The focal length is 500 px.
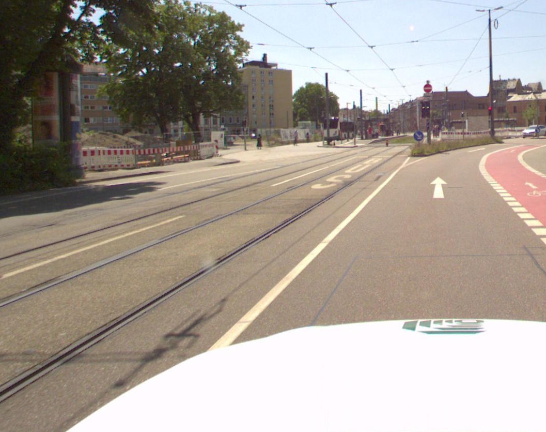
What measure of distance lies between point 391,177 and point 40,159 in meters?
11.9

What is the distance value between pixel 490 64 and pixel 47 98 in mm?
33747

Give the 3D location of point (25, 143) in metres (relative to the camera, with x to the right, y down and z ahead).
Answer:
(-7.89, -2.65, 20.46)

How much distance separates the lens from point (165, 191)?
1638cm

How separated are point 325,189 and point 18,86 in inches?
454

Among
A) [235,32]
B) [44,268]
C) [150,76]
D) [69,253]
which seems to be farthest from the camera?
[235,32]

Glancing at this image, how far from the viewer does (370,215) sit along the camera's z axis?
944 cm

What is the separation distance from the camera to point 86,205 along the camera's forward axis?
14188mm

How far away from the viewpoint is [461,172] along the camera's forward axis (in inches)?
679

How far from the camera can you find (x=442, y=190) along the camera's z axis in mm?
12452

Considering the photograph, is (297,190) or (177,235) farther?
(297,190)

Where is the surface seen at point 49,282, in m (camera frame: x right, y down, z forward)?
(-2.26, 0.64, 6.76)

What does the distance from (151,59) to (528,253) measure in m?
69.1

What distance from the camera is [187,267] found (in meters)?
6.70

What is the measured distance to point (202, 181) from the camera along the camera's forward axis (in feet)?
67.1

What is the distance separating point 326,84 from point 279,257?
4498 centimetres

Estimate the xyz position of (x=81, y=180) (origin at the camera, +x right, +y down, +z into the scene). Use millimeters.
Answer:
(-6411, -1452, 21281)

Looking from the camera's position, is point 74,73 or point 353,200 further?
point 74,73

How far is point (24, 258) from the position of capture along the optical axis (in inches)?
333

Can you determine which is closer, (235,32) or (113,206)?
(113,206)

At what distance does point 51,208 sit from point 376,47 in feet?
50.4

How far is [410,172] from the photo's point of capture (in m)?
18.1

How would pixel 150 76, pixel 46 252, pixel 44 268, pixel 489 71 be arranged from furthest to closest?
1. pixel 150 76
2. pixel 489 71
3. pixel 46 252
4. pixel 44 268
